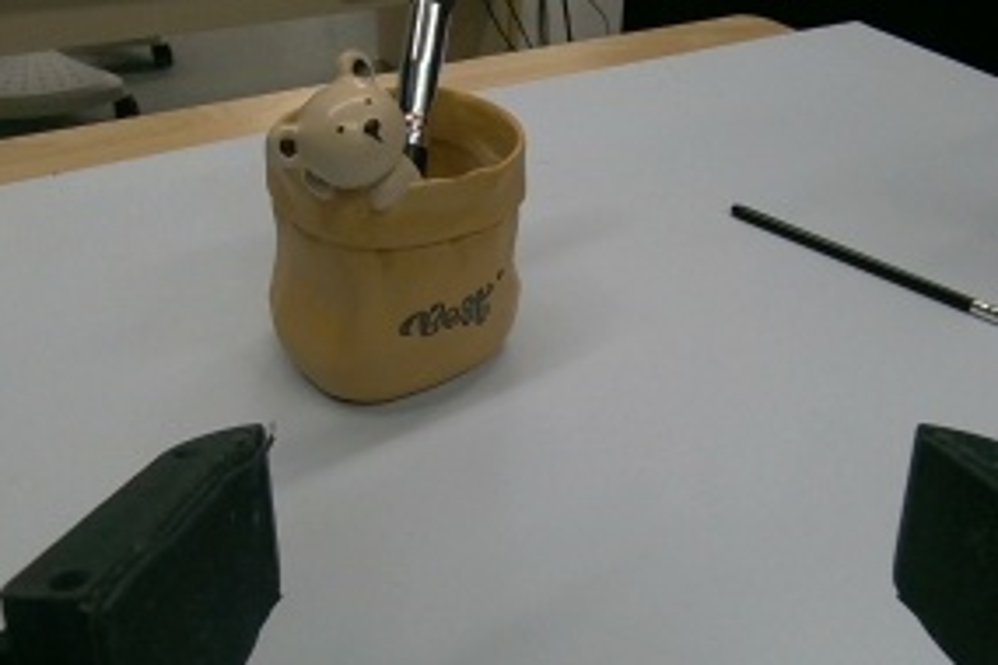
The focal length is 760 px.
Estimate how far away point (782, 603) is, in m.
0.211
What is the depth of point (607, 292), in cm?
31.3
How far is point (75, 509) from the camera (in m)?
0.216
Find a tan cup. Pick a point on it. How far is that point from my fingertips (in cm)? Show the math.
Where the fingertips would meet: pixel (574, 469), depth ≈ 11.4 cm
Tan cup: pixel (390, 278), depth ≈ 22.1 cm
Ahead = object depth - fingertip depth = 22.1 - 11.4 = 10.7 cm
Right of the fingertips ≈ -4.4 cm
Down from the fingertips ≈ -4.8 cm
Straight-line distance = √(ahead² + right² + down²) = √(10.7² + (-4.4)² + (-4.8)²) = 12.5 cm
